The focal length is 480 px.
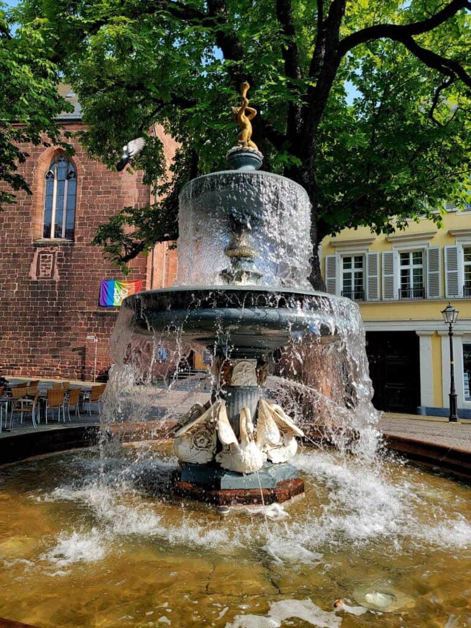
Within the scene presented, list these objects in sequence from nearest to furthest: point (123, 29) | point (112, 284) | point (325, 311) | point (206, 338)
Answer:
point (325, 311), point (206, 338), point (123, 29), point (112, 284)

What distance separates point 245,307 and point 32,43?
751 cm

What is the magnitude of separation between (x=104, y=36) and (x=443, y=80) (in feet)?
24.8

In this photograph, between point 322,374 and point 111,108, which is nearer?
point 322,374

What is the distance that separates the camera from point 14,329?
26594mm

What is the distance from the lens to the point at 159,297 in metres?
3.95

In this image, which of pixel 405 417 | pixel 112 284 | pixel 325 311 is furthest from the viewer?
pixel 112 284

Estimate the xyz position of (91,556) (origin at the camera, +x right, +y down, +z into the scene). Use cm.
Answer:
(-95, 160, 317)

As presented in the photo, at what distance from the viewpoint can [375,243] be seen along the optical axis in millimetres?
20109

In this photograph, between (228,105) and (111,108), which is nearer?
(228,105)

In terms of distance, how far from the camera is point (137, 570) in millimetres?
2992

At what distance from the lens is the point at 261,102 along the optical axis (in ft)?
26.9

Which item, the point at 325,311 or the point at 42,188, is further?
the point at 42,188

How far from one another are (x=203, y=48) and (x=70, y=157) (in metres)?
19.9

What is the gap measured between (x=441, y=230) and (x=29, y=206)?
21.5 metres

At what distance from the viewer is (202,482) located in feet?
14.9

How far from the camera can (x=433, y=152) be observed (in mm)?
10617

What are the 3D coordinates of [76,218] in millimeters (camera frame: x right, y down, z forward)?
(-8811, -5314, 26594)

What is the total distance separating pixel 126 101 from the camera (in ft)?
35.0

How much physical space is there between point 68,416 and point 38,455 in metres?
5.98

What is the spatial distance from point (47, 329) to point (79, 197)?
7470 mm

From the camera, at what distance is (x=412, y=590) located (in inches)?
110

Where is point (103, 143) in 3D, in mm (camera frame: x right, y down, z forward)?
(-3252, -4222, 11875)
